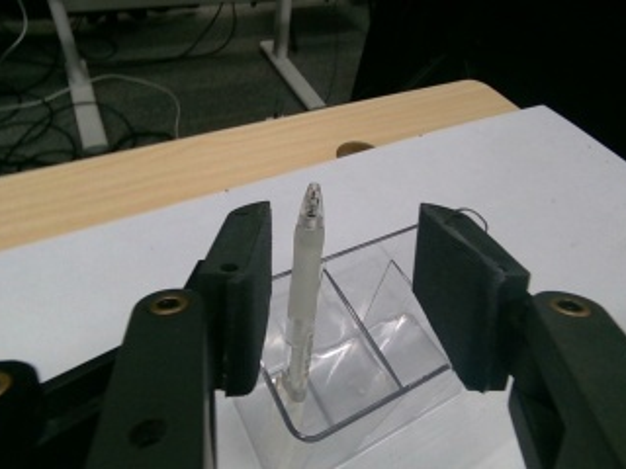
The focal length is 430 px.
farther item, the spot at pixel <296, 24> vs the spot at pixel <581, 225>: spot at pixel <296, 24>
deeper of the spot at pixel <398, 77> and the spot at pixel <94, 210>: spot at pixel <398, 77>
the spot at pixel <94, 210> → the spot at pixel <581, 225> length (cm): 40.6
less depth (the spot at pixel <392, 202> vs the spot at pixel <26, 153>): spot at pixel <392, 202>
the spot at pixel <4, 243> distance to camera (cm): 30.0
